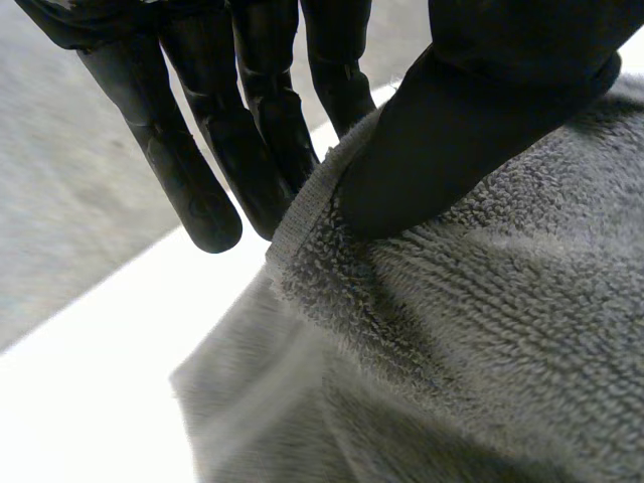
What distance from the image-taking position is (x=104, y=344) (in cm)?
39.2

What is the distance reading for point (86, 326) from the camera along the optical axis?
456mm

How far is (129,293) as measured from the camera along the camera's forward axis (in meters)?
0.485

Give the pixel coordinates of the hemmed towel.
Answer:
(484, 323)

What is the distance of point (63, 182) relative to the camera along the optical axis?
53.3cm

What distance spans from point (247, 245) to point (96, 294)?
0.256 m

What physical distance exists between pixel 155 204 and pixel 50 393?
12.75 inches

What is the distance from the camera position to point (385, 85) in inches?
35.75

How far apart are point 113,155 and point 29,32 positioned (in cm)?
17.0

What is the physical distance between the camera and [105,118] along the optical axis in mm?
557

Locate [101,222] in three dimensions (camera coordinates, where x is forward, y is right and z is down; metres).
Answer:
(0.566, -0.320, -0.032)

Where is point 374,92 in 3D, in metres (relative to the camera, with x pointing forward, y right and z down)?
(0.852, 0.112, -0.331)

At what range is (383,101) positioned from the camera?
75.3 centimetres

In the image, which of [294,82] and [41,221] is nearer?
[41,221]

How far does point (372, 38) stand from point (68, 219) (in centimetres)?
70.6

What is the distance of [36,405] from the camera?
1.150 ft

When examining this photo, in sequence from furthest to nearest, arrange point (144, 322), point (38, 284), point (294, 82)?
point (294, 82), point (38, 284), point (144, 322)

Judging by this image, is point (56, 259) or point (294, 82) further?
point (294, 82)
